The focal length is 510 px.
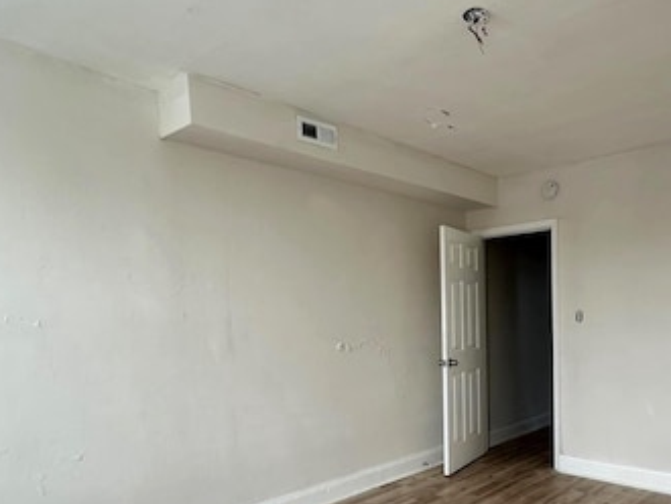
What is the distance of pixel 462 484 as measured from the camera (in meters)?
3.75

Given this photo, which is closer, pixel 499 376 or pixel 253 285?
pixel 253 285

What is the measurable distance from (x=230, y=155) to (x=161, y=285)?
91cm

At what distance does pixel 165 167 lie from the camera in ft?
10.5

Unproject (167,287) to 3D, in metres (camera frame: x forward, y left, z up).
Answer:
(3.09, 0.90, -0.23)

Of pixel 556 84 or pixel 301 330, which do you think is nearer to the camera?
pixel 556 84

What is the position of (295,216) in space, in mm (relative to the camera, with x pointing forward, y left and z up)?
(3682, 228, 205)

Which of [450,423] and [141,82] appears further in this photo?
[450,423]

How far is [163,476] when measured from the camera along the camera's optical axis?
291cm

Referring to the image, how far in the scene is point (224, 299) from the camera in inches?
130

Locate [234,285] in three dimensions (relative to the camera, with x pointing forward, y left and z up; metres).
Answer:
(3.34, 0.58, -0.24)

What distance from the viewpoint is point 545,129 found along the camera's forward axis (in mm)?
3433

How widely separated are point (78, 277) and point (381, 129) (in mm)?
2012

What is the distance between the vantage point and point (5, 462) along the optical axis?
8.27 ft

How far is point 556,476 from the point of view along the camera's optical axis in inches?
148

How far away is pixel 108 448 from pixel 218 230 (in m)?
1.35

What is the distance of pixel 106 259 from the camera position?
292cm

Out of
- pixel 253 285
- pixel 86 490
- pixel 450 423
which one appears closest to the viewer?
pixel 86 490

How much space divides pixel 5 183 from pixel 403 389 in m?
2.87

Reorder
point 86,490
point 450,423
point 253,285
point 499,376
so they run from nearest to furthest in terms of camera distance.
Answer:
point 86,490, point 253,285, point 450,423, point 499,376

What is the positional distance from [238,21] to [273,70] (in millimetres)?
424

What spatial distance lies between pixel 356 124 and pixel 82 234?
1.74 m

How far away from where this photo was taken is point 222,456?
3.13 meters
